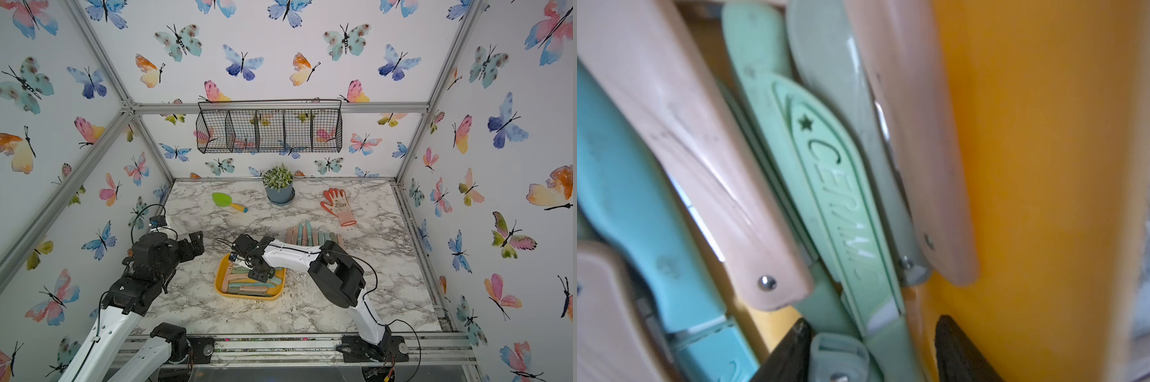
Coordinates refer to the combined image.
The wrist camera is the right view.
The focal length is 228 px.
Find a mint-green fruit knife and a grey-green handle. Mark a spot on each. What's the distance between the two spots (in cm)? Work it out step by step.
Mint-green fruit knife: pixel (841, 196), depth ≈ 6.8 cm
Grey-green handle: pixel (838, 368), depth ≈ 8.0 cm
Offset in the image plane ≈ 5.6 cm
Depth offset = 8.0 - 6.8 = 1.2 cm
Straight-line distance = √(offset in the image plane² + depth offset²) = √(5.6² + 1.2²) = 5.7 cm
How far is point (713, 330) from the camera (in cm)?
8.7
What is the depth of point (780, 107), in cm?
6.1
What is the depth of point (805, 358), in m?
0.082
